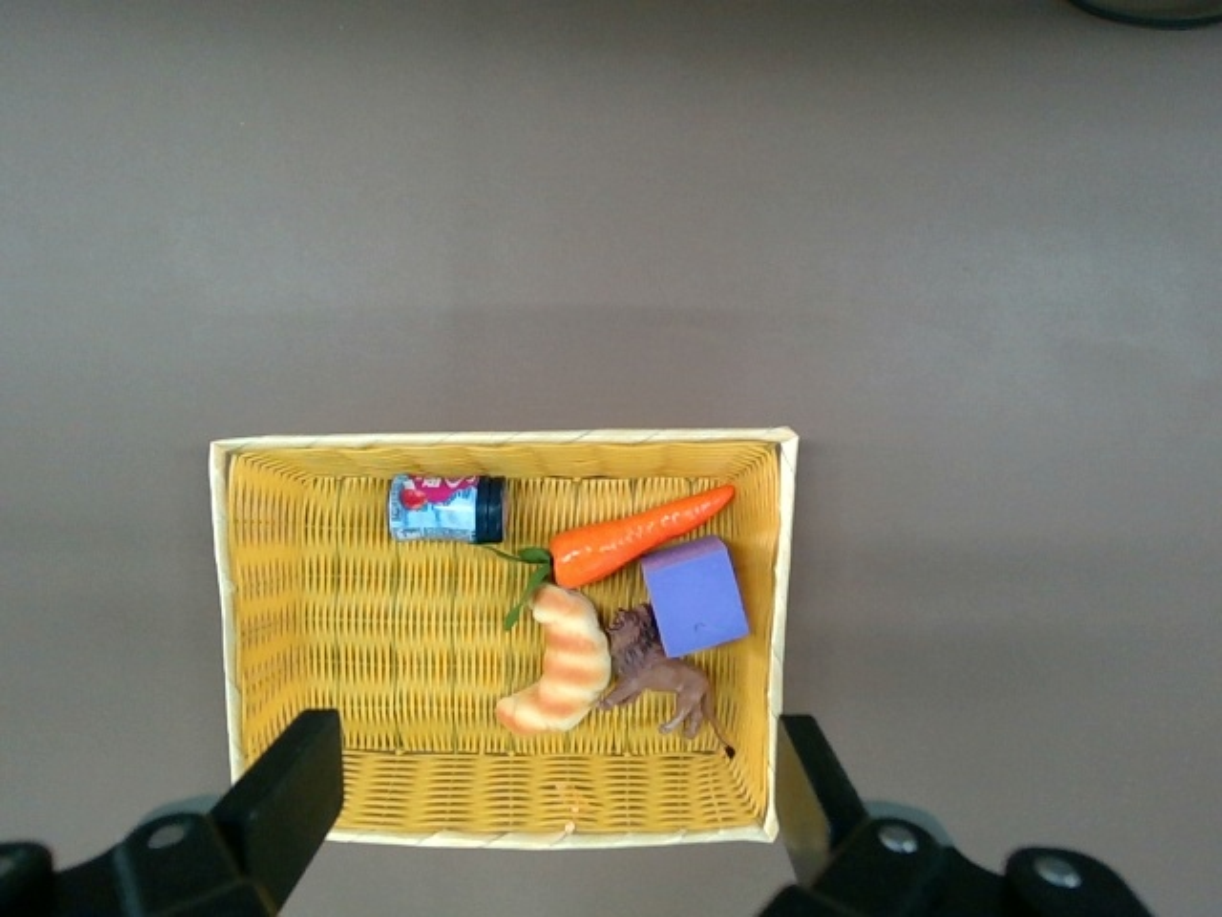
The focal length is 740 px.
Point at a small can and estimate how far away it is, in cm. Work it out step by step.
Pixel: (430, 507)
Opposite edges: (388, 506), (504, 511)
Size in the image = sqrt((504 - 388)^2 + (511 - 506)^2) = 116 px
True size ≈ 8.0 cm
Depth = focal length * true size / size in the image = 740 * 8.0 / 116 = 51.0 cm
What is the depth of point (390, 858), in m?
0.582
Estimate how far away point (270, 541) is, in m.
0.529
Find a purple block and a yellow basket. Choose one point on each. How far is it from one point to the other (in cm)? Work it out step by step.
Purple block: pixel (690, 577), depth ≈ 50.1 cm
Yellow basket: pixel (350, 619), depth ≈ 56.2 cm
Gap in the image plane ≈ 25.6 cm
Depth gap = 56.2 - 50.1 = 6.1 cm
Total distance = sqrt(gap in the image plane^2 + depth gap^2) = sqrt(25.6^2 + 6.1^2) = 26.3 cm
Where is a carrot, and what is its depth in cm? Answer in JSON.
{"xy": [583, 554], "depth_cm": 52.2}
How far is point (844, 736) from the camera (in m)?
0.573
